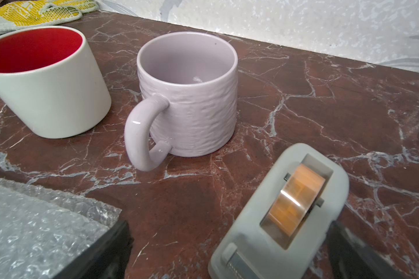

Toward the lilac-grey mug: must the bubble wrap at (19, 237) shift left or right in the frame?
right

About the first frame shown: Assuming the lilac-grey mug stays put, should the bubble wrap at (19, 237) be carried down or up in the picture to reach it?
up

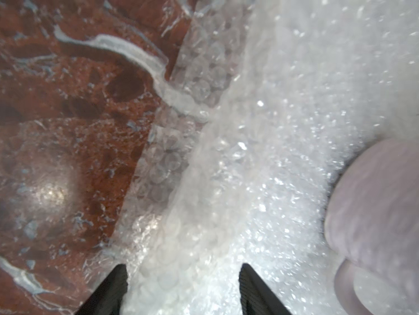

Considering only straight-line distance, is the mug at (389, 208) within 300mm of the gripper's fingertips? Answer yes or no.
yes

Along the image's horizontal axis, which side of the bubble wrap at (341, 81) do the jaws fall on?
left

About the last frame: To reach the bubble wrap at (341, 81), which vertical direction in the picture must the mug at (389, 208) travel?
up

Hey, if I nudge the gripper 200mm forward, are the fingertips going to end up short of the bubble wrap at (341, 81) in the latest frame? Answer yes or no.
no

